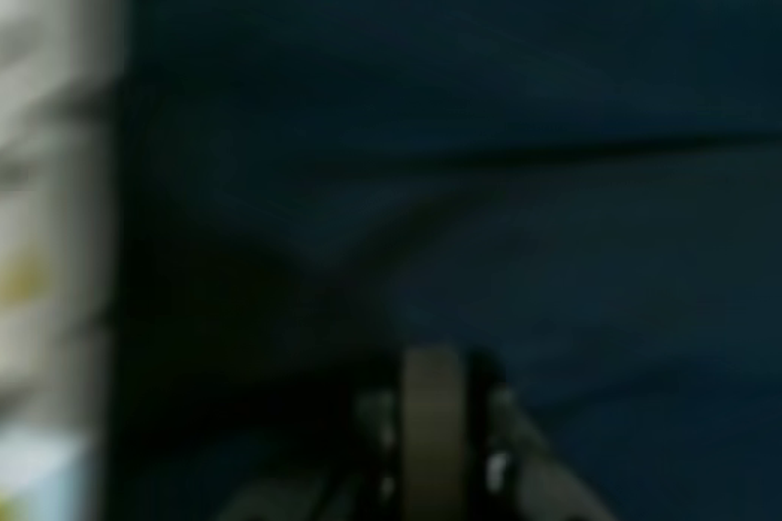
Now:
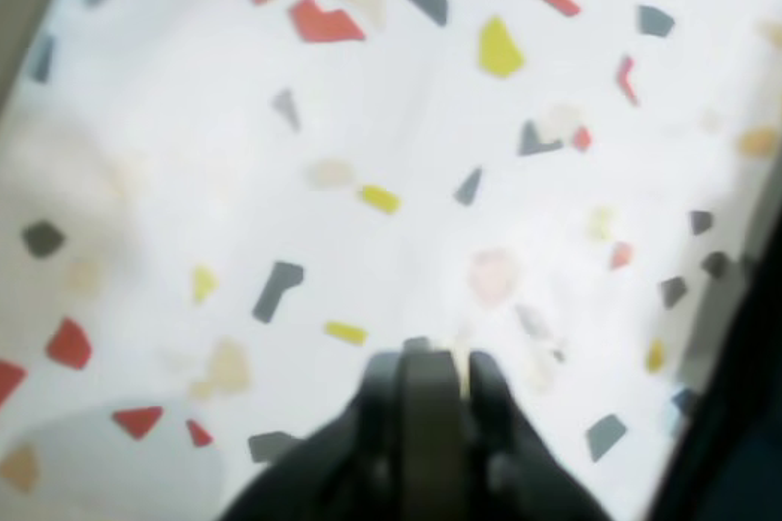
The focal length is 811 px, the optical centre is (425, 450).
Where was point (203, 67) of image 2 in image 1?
out of view
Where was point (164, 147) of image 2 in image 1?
out of view
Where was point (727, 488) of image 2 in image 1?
[187, 463]
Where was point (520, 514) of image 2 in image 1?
on the gripper
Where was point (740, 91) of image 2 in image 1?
out of view
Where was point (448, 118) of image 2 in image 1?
out of view
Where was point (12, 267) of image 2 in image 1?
out of view
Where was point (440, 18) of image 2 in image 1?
out of view
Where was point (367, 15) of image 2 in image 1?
out of view
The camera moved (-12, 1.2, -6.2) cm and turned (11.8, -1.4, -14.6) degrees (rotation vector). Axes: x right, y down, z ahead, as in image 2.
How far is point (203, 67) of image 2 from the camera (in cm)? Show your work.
Same point in image 1: out of view, so can't triangulate
Depth ≈ 16.4 cm
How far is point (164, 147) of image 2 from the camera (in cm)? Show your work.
Same point in image 1: out of view, so can't triangulate
Depth ≈ 16.3 cm
